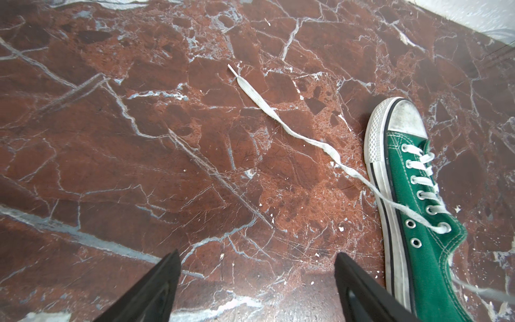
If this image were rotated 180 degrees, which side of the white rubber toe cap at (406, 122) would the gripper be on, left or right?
Right
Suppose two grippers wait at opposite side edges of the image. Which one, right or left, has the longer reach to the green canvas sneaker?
Left
